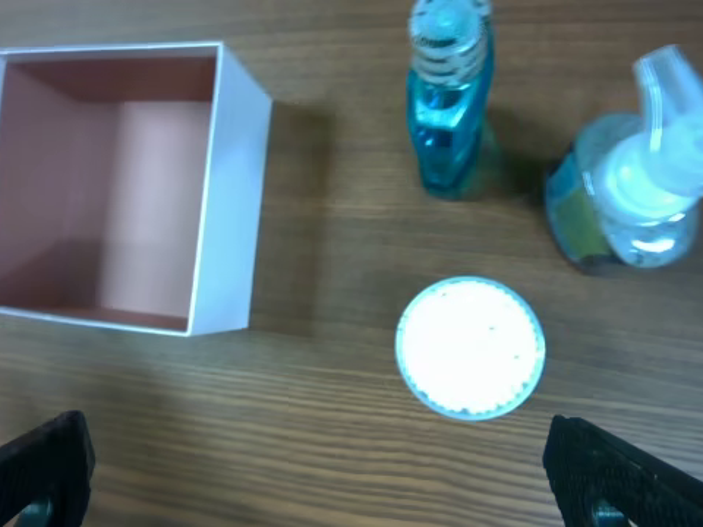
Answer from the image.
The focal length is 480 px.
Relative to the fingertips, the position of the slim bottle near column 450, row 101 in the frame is higher.
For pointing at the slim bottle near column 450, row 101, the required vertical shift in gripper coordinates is up.
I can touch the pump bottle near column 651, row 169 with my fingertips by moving 13 centimeters right, 3 centimeters up and 12 centimeters forward.
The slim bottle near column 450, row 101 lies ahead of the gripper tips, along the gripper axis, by 16 centimeters.
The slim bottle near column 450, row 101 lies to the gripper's right.
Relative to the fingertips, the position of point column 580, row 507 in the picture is lower.
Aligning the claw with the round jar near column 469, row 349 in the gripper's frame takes 8 centimeters right and 9 centimeters down.
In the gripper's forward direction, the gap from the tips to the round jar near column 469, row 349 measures 16 centimeters.
